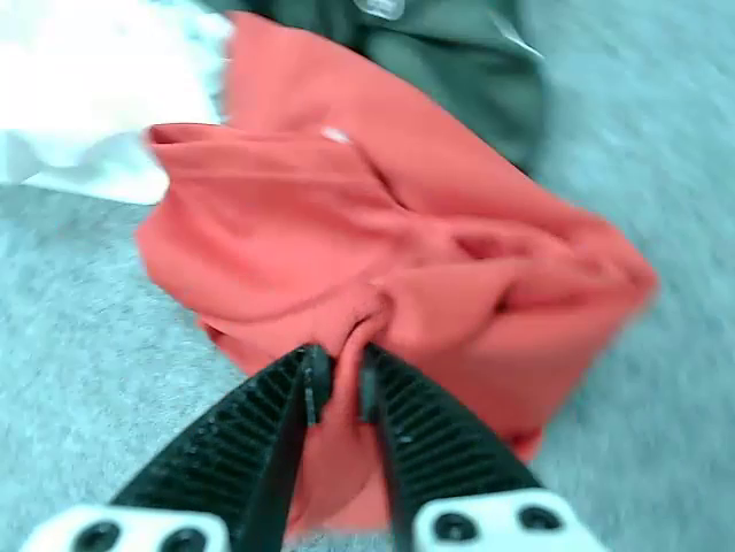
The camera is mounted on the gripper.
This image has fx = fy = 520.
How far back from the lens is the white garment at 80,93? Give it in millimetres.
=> Approximately 250mm.
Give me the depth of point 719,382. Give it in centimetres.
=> Approximately 24.5cm.
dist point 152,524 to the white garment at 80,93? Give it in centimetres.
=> Approximately 23.7cm.
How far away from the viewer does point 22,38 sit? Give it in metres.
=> Approximately 0.258m.
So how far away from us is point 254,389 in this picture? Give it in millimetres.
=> Approximately 110mm.
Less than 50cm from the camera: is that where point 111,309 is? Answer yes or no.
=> Yes.
